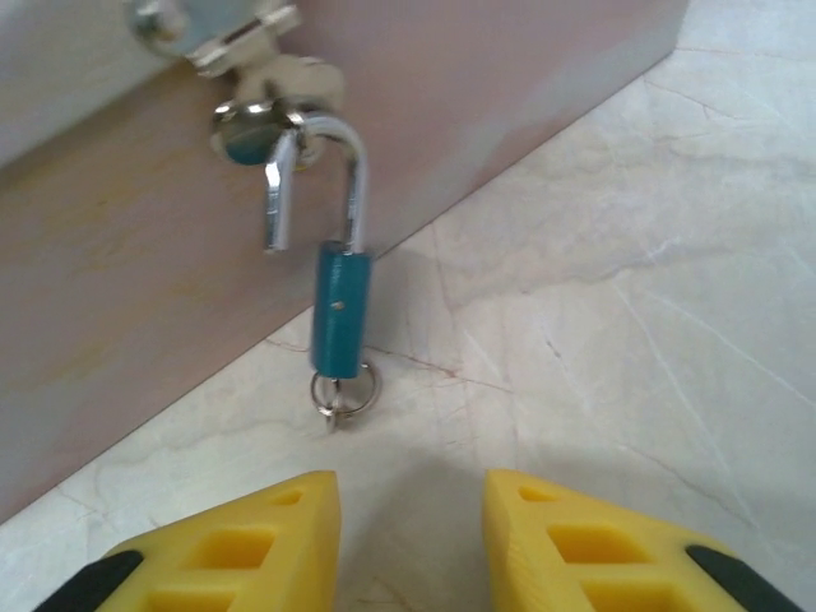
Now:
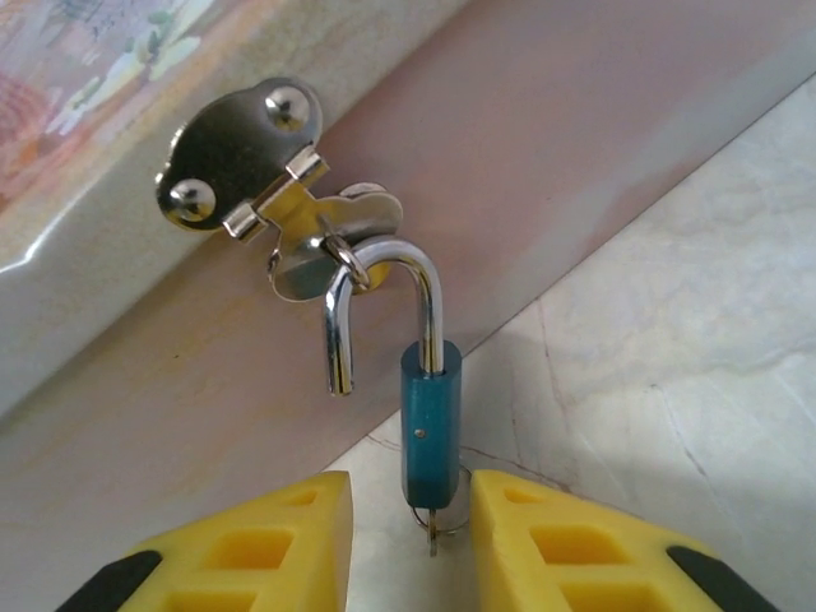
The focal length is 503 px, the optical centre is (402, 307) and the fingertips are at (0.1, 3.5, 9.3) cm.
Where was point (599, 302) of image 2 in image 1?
[484, 227]
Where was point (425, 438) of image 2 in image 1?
[343, 310]
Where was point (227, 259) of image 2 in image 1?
[178, 101]
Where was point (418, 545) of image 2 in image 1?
[318, 430]
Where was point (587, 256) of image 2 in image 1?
[476, 189]
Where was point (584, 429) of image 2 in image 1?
[468, 326]
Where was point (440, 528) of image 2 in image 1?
[342, 410]
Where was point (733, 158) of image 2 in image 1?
[591, 123]
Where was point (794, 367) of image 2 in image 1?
[625, 278]
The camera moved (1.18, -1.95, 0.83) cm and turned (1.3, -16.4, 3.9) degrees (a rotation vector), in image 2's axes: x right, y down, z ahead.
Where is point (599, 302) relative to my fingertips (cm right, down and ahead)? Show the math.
Same point in image 1: (484, 227)
Lens distortion: small
Corrected for the turn = (484, 227) rotated by (-1.3, 16.4, -3.9) degrees = (637, 221)
Shift in y = 221 − 302 = -81 px
Pixels from centre = 221 − 307 = -86 px
Depth = (focal length × move down − pixels from centre × move ahead) / shift = (503 × (-1.95) − (-86) × 0.83) / (-81) = (-980.85 − (-71.38)) / (-81) = -909.47 / (-81) = 11.2 cm
Right of the camera = (x − centre x) × depth / focal length = (599 − 402) × 11.2 / 503 = 4.4 cm
Down from the camera = (y − centre y) × depth / focal length = (302 − 307) × 11.2 / 503 = -0.1 cm
From the fingertips = (right, down, depth) − fingertips = (4.4, -0.1, 11.2) − (0.1, 3.5, 9.3) = (4.3, -3.6, 1.9) cm
Between the fingers? no
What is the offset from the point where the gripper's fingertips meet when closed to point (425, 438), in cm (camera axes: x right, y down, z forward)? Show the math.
Same point in image 1: (343, 310)
Lens distortion: small
Corrected for the turn = (343, 310) rotated by (-1.3, 16.4, -3.9) degrees = (489, 321)
Shift in y = 321 − 438 = -117 px
Pixels from centre = 321 − 307 = 14 px
Depth = (focal length × move down − pixels from centre × move ahead) / shift = (503 × (-1.95) − 14 × 0.83) / (-117) = (-980.85 − 11.62) / (-117) = -992.47 / (-117) = 8.5 cm
Right of the camera = (x − centre x) × depth / focal length = (425 − 402) × 8.5 / 503 = 0.4 cm
Down from the camera = (y − centre y) × depth / focal length = (438 − 307) × 8.5 / 503 = 2.2 cm
From the fingertips = (right, down, depth) − fingertips = (0.4, 2.2, 8.5) − (0.1, 3.5, 9.3) = (0.3, -1.3, -0.8) cm
Between the fingers? maybe
